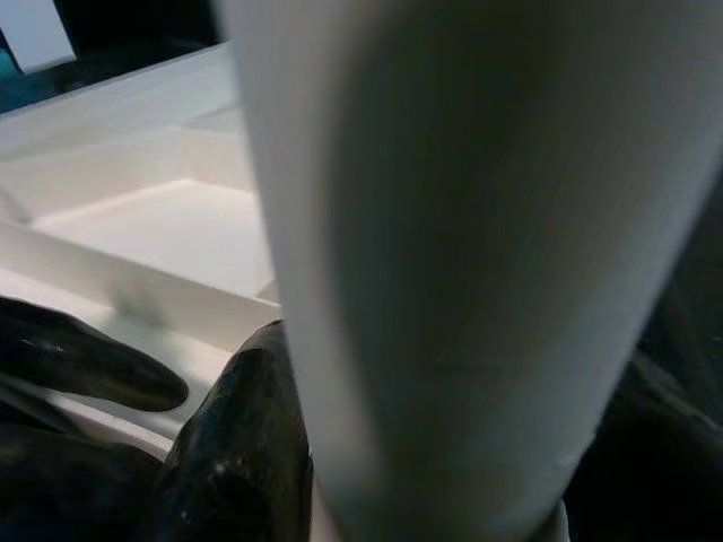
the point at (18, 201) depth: 23.9 cm
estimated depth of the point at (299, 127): 5.7 cm
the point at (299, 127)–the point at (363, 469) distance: 4.4 cm
